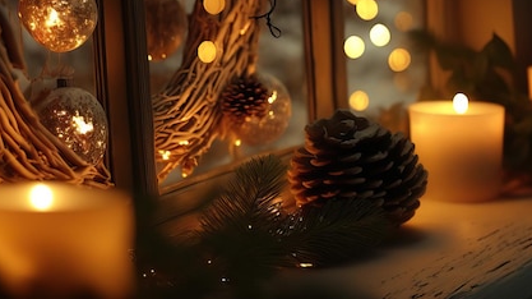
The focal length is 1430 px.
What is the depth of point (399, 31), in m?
1.53
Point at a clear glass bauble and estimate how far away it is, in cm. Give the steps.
Position in the image: (77, 122)
Edges: (50, 92), (103, 153)
Size in pixels = sqrt((103 - 50)**2 + (153 - 92)**2) = 81 px
Actual size ~ 6.3 cm
Distance from the camera = focal length * actual size / size in pixels = 1430 * 6.3 / 81 = 111.2 cm
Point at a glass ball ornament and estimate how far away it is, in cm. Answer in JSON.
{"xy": [58, 12], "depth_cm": 109.2}
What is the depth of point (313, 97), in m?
1.37
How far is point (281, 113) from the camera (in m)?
1.30
